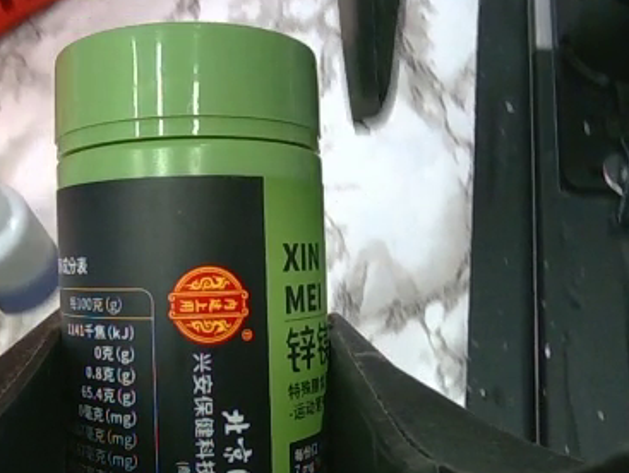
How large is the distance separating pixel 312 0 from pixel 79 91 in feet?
1.316

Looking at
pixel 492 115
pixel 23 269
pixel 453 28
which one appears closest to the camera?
pixel 23 269

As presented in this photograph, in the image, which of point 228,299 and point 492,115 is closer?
point 228,299

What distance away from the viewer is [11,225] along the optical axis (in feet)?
1.010

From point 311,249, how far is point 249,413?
0.094 feet

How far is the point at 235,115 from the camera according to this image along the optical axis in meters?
0.102

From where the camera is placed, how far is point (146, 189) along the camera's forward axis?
0.100 m

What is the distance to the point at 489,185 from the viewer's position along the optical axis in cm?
40.2

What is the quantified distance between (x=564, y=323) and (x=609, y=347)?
0.076 feet

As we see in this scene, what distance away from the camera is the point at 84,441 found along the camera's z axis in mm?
104

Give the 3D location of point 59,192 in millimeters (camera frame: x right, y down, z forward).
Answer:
(-44, -8, 111)

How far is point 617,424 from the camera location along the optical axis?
0.333m

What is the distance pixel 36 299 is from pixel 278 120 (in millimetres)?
287

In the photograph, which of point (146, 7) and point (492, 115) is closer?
point (492, 115)

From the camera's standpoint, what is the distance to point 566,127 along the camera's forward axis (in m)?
0.412

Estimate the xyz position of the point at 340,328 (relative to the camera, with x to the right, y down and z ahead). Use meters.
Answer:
(0.005, 0.018, 0.132)

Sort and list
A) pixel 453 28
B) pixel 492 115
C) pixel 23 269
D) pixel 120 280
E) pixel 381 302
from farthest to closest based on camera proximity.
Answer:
pixel 453 28, pixel 492 115, pixel 381 302, pixel 23 269, pixel 120 280

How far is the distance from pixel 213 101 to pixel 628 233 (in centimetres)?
33.7

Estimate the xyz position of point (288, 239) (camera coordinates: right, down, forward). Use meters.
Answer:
(-0.004, 0.000, 0.108)

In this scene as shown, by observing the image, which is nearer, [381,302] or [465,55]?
[381,302]

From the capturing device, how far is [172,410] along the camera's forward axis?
98mm

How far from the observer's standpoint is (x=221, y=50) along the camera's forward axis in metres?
0.102

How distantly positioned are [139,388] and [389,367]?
40 millimetres
